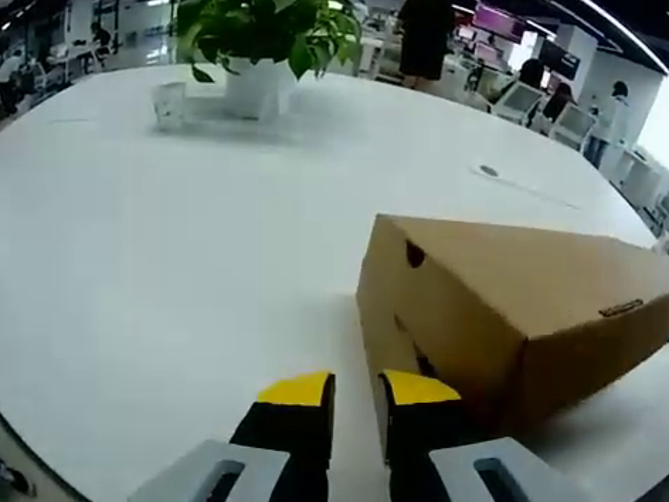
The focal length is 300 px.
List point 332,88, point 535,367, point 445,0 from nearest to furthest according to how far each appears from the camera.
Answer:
point 535,367
point 332,88
point 445,0

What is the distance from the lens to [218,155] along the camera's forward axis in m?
0.420

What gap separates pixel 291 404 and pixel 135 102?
85.0 centimetres

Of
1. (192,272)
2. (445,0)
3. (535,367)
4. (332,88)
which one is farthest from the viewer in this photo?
(445,0)

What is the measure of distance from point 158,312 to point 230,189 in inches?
7.50

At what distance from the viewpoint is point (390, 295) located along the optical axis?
182mm

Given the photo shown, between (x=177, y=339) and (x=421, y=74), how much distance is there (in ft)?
9.690

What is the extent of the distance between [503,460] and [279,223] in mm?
304

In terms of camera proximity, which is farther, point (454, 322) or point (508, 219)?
point (508, 219)

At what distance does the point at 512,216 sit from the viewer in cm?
41.1

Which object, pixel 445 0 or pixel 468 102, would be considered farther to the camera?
pixel 468 102

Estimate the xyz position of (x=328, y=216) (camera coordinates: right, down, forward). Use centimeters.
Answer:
(-0.8, -4.0, 34.4)

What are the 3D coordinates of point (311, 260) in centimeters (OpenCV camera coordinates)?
(-2.3, 0.9, 29.3)

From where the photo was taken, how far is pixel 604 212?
1.719 feet

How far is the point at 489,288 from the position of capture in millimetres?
106

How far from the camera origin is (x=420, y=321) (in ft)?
0.465

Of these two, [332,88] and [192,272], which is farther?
[332,88]

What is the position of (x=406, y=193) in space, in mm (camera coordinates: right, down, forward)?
(100, -81, 407)

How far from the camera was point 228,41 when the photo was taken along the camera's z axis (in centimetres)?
37.8

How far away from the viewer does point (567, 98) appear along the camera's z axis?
6.923 feet

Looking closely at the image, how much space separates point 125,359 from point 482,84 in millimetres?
3807

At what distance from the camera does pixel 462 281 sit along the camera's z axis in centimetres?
11.3
